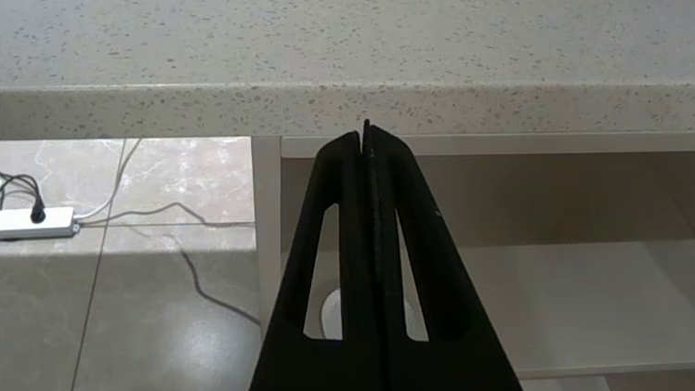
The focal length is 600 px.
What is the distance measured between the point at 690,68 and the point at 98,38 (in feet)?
1.189

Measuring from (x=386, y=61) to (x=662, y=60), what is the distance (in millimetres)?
175

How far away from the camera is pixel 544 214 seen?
0.783 meters

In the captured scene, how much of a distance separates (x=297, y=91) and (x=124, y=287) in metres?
0.958

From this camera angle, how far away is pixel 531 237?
75.6 centimetres

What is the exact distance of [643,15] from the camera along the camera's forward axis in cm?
41.2

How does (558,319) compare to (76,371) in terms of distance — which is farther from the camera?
(76,371)

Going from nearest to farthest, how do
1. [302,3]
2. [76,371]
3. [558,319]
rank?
1. [302,3]
2. [558,319]
3. [76,371]

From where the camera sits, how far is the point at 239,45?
1.161 feet

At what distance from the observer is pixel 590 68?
1.198 feet

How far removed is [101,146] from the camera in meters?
1.395

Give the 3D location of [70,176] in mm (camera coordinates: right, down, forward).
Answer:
(-631, -43, 1326)

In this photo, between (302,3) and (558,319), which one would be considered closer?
(302,3)

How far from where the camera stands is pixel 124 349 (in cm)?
108.2

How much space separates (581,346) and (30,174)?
1198 mm

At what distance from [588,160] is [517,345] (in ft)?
1.072

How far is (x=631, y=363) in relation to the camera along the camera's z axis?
661 millimetres

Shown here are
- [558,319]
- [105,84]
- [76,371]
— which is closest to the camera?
[105,84]

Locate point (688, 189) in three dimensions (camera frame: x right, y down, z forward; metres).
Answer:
(0.439, -0.008, 0.793)

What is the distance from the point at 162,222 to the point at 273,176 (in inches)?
37.55

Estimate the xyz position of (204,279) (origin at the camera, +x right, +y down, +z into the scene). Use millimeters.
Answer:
(-285, 166, 1189)

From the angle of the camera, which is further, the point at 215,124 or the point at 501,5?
the point at 501,5

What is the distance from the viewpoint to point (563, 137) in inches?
15.18
